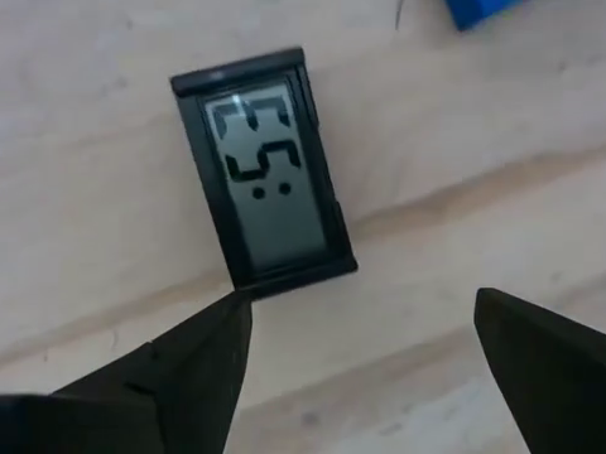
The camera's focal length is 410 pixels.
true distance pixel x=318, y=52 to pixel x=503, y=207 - 3.2 inches.
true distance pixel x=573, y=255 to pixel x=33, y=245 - 7.2 inches.
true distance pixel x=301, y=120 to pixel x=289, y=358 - 3.2 inches.
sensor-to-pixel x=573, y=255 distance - 5.6 inches.
